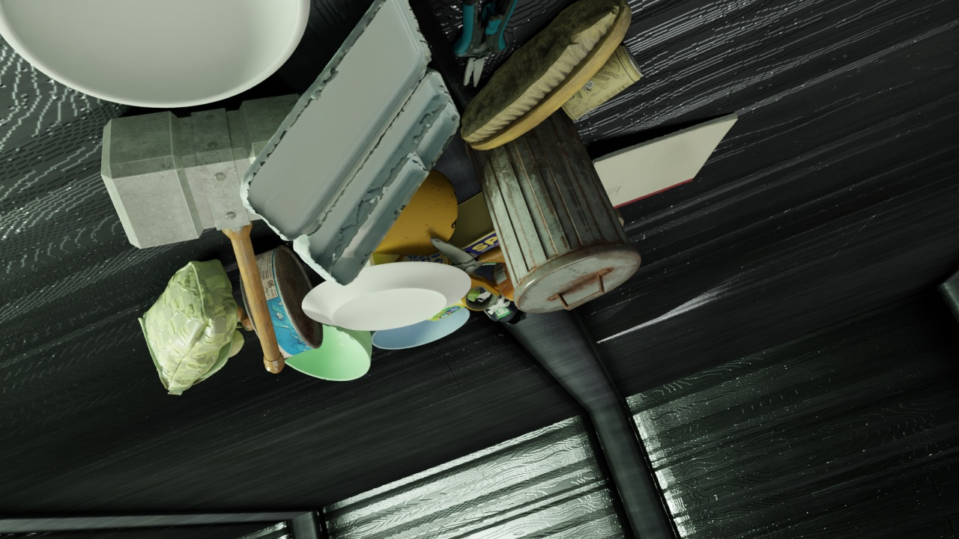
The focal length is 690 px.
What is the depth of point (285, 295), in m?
0.79
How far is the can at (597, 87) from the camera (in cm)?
68.5
